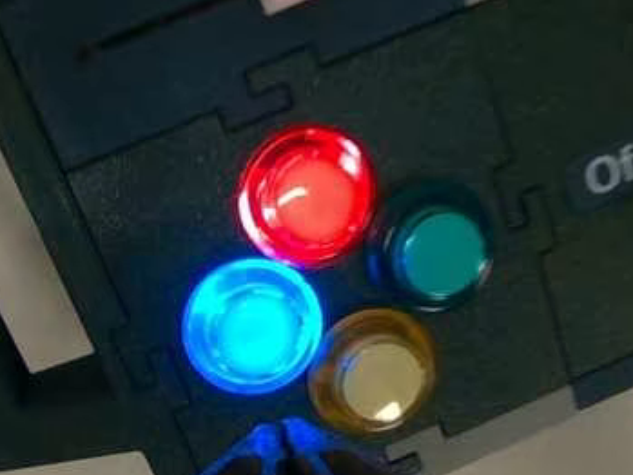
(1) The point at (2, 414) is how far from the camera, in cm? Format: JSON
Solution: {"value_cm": 17.5}
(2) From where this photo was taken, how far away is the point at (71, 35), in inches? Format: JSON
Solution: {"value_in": 6.6}
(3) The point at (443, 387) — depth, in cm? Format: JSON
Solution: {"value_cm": 20.3}
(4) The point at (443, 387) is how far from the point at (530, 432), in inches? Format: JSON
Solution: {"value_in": 1.2}
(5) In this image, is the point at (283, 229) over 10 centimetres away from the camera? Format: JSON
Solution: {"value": true}
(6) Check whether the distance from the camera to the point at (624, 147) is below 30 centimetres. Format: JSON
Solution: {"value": true}
